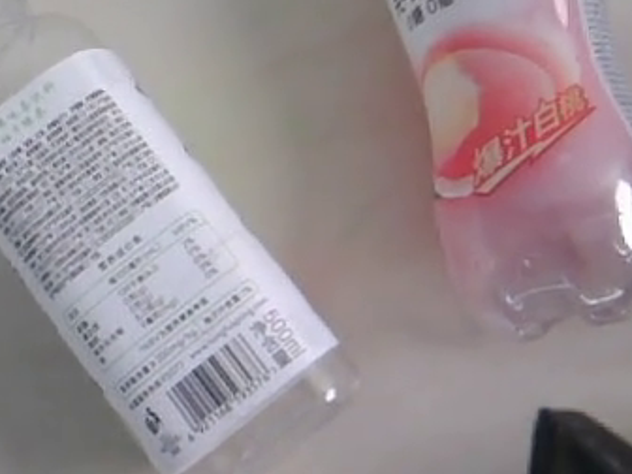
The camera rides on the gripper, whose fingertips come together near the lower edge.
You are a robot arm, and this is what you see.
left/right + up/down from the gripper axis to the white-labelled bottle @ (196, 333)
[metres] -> The in-plane displacement from the gripper axis to the white-labelled bottle @ (196, 333) amounts to 0.015 metres to the left and 0.041 metres down.
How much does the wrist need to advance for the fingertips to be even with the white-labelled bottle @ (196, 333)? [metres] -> 0.118 metres along the approach axis.
